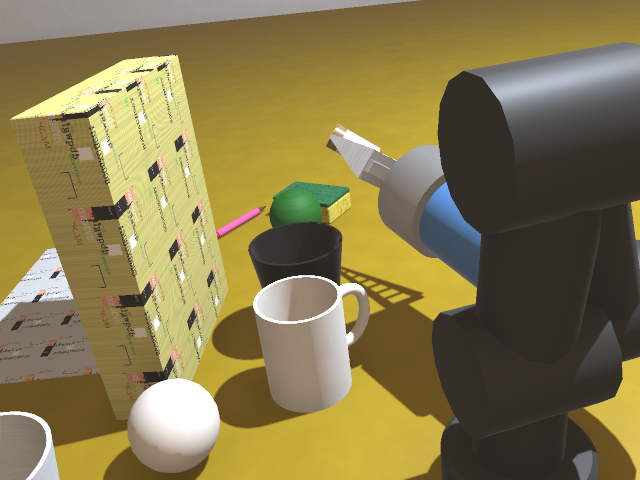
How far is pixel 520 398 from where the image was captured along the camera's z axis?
319 millimetres

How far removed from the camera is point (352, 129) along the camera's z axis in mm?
1182

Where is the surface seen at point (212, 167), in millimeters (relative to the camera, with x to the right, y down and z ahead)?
(-192, -130, 1075)

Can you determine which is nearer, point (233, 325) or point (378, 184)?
point (378, 184)

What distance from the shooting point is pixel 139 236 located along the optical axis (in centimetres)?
45.1

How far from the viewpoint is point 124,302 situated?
450mm

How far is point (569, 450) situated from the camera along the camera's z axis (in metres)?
0.380

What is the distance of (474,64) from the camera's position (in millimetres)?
1577

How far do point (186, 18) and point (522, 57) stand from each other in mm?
2316

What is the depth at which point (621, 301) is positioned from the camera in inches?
13.36

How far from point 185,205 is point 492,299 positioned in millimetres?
330

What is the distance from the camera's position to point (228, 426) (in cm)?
48.5

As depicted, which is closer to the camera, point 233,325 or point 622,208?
point 622,208

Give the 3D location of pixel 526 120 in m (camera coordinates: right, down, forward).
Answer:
(0.082, -0.047, 0.237)

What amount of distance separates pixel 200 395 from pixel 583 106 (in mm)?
321

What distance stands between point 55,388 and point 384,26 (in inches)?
84.52

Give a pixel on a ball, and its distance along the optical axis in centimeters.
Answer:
(295,208), 72.9 centimeters

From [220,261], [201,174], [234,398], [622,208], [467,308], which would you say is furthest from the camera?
[220,261]

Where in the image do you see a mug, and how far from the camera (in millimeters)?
(308,345), 459 millimeters
